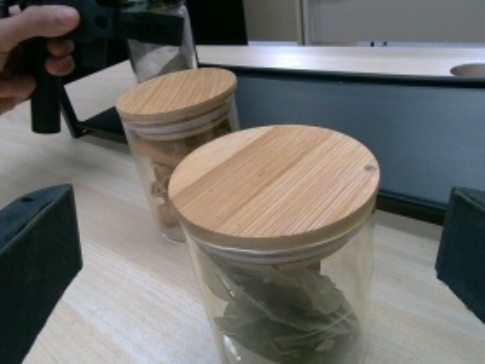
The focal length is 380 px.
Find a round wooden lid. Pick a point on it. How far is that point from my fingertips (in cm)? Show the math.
Where the fingertips would meet: pixel (251, 193), depth ≈ 11.2 cm
Round wooden lid: pixel (274, 186), depth ≈ 12.7 cm
Ahead = object depth − fingertip depth = 12.7 − 11.2 = 1.5 cm
Right of the fingertips ≈ 0.9 cm
Down from the fingertips ≈ -0.2 cm
Straight-line distance = √(ahead² + right² + down²) = √(1.5² + 0.9² + (-0.2)²) = 1.8 cm
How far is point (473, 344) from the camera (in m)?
0.156
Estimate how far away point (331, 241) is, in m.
0.112
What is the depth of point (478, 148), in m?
0.277
